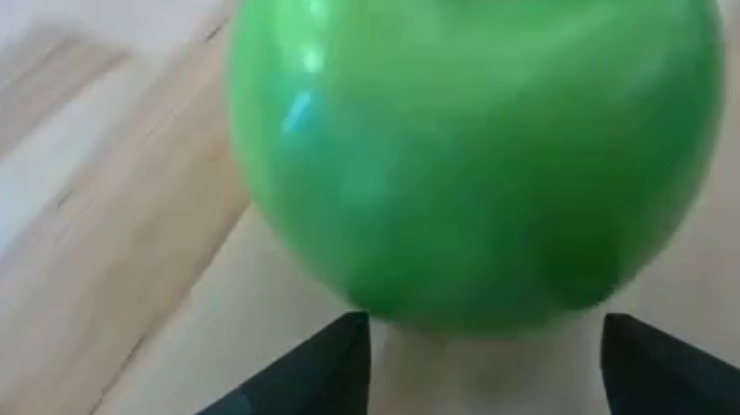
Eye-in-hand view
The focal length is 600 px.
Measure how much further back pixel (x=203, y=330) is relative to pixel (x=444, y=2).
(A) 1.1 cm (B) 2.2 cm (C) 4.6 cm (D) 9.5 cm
C

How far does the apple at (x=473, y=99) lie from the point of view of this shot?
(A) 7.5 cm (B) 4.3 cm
A

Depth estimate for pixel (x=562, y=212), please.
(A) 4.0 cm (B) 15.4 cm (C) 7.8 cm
C

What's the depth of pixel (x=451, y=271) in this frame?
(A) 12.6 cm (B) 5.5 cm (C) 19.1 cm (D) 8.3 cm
D

